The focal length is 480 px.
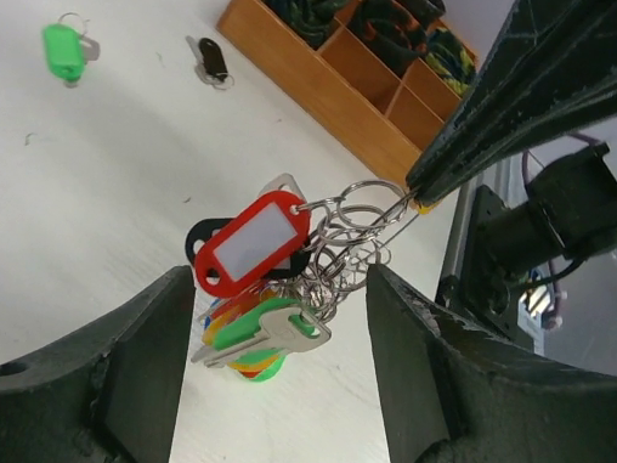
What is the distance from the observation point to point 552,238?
1.461 ft

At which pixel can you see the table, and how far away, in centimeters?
[35, 190], 25.5 centimeters

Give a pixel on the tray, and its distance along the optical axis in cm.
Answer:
[309, 80], 42.6 cm

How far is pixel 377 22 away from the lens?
489 mm

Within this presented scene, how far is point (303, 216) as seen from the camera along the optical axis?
0.157 metres

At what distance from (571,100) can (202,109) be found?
0.970ft

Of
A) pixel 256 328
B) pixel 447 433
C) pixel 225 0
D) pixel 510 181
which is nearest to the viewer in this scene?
pixel 447 433

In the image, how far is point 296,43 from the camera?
408 millimetres

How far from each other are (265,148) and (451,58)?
342mm

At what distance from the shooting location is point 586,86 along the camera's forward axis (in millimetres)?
112

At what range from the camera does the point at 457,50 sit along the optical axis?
60.5 cm

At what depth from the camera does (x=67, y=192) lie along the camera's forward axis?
0.265m

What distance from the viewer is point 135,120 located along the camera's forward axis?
32.0 centimetres

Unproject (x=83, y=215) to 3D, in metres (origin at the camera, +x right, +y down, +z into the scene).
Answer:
(-0.129, -0.009, 0.265)

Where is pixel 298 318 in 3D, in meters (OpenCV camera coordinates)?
(-0.004, 0.031, 0.169)

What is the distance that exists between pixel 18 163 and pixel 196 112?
14.0 centimetres

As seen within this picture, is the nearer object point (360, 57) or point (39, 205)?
point (39, 205)

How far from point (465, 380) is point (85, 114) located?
299 millimetres

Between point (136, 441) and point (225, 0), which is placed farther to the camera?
point (225, 0)
